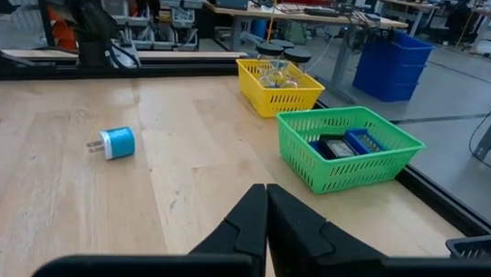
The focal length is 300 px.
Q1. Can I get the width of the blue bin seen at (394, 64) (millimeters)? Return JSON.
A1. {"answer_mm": 581}

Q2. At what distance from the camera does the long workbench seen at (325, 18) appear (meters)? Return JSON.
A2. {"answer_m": 2.235}

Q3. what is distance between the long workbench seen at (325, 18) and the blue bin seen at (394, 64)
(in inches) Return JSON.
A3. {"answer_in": 34.7}

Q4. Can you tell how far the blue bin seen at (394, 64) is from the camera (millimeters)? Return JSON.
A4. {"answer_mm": 2644}

